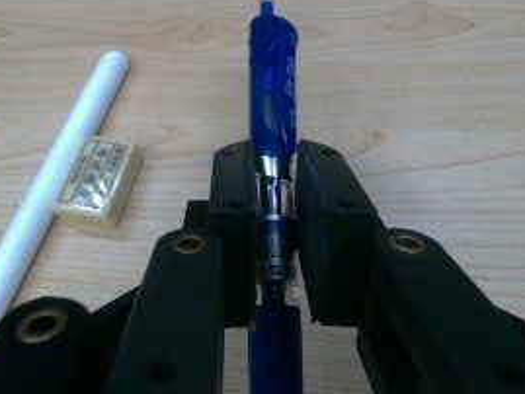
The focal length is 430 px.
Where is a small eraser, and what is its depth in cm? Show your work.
Position in the image: (96, 178)
Opposite edges: (83, 224), (116, 140)
Apparent size = √((116 - 83)² + (224 - 140)²) = 90 px
True size ≈ 3.3 cm
Distance = focal length × true size / apparent size = 430 × 3.3 / 90 = 15.8 cm
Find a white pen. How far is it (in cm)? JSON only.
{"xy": [28, 213], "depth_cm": 15.3}
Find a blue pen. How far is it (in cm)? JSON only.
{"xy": [272, 86], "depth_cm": 11.1}
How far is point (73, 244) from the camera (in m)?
0.16
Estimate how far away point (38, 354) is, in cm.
5.3
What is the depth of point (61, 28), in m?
0.22
